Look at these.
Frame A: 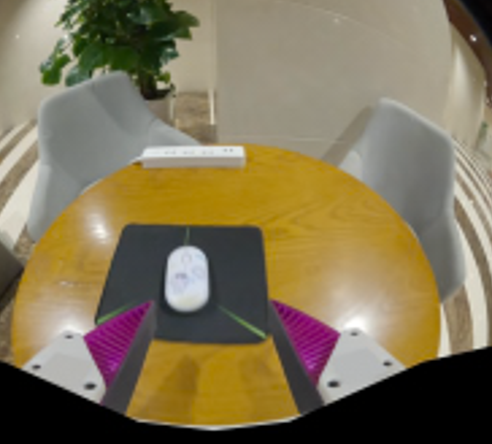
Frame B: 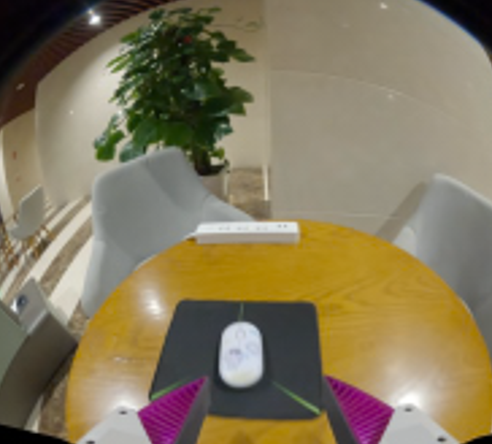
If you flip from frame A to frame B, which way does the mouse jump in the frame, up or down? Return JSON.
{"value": "down"}
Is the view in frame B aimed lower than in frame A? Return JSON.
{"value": "no"}
